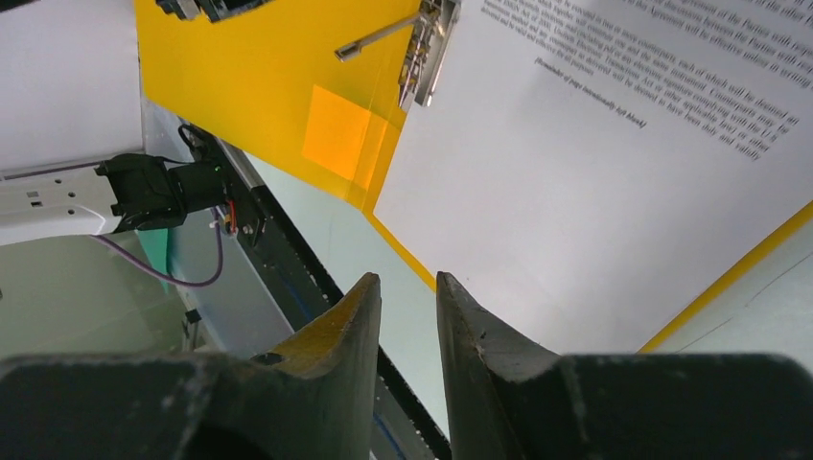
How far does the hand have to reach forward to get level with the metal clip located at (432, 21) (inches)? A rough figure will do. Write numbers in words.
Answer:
seven inches
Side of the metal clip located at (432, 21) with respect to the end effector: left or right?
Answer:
right
